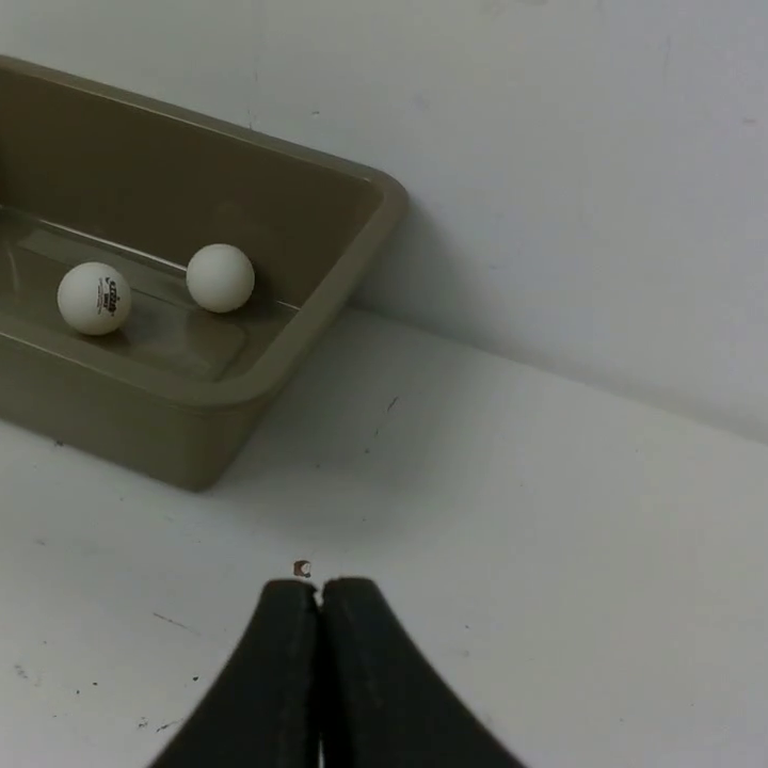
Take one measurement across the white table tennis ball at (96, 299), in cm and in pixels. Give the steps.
Actual size ≈ 4.0 cm
Endpoints: (57, 299), (130, 299)
Apparent size = 130 − 57 = 73 px
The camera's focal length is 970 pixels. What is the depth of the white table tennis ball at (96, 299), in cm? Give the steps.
Distance from the camera = focal length × actual size / apparent size = 970 × 4.0 / 73 = 53.2 cm
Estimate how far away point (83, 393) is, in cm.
43.1
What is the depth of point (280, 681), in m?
0.09
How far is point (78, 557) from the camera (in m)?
0.43
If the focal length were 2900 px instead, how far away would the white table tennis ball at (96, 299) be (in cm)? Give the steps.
Distance from the camera = focal length × actual size / apparent size = 2900 × 4.0 / 73 = 158.9 cm
